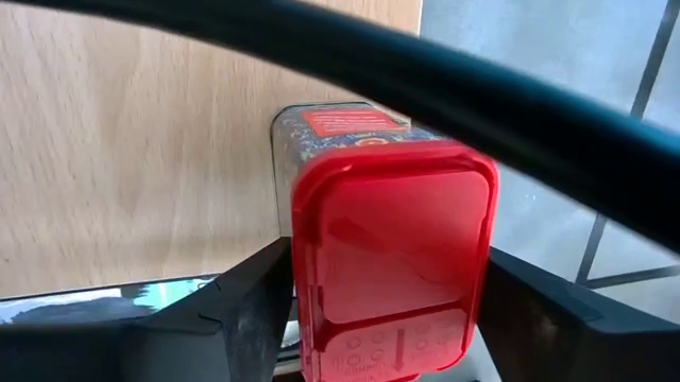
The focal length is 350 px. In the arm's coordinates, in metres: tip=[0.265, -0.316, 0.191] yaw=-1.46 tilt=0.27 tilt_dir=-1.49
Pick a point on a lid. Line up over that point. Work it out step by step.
Lid: at (395, 201)
Spot straight below the gripper: (379, 250)
Gap right in the image ≈ -0.009 m (measured parallel to the ground, though from here the point appears right of the landing spot)
Gap up in the image ≈ 0.029 m
Image right, in the arm's axes = (cos(yaw), sin(yaw)) = (cos(-1.46), sin(-1.46)) = (0.111, -0.994)
Image up, in the arm's axes = (-sin(yaw), cos(yaw)) = (0.994, 0.111)
Move = gap right · image right + gap up · image up = -0.009 · (0.111, -0.994) + 0.029 · (0.994, 0.111) = (0.028, 0.012) m
New position = tip + move = (0.265, -0.316) + (0.028, 0.012) = (0.293, -0.304) m
Distance to move = √(0.028² + 0.012²) = 0.030 m
Already lined up (within 0.02 m)? 0.030 ≥ 0.02, so no
